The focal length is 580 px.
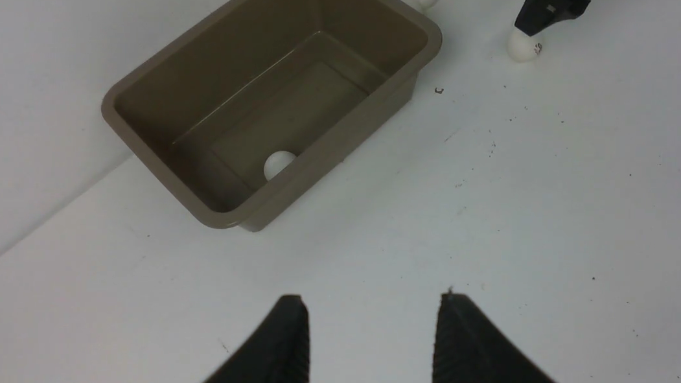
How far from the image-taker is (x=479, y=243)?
1.837 feet

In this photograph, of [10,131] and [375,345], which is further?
[10,131]

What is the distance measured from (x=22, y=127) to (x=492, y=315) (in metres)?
0.475

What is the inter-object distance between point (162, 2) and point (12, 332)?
35.8cm

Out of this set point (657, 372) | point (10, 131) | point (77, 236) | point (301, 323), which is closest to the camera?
point (301, 323)

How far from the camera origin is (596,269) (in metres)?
0.530

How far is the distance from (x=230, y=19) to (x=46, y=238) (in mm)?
308

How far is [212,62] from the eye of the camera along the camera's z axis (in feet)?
2.161

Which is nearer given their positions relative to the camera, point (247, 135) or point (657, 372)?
point (657, 372)

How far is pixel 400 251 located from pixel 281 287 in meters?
0.121

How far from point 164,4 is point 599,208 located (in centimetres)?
47.7

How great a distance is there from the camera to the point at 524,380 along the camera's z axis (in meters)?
0.082

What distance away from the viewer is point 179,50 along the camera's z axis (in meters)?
0.623

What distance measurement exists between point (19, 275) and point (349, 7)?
0.454 metres

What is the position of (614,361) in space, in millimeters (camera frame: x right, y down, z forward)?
(230, 143, 488)

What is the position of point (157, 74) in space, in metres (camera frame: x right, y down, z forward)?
(-0.191, -0.122, 0.620)

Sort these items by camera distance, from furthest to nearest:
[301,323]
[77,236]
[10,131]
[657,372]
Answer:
[77,236] > [10,131] > [657,372] > [301,323]

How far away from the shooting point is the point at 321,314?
0.547 m

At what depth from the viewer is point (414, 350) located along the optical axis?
1.699ft

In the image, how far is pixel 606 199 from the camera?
0.563 m

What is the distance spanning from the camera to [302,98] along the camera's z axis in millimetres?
683

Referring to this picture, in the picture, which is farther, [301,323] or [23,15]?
[23,15]

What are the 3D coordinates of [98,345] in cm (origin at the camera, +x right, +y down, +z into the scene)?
(-23.0, 14.7, 56.6)
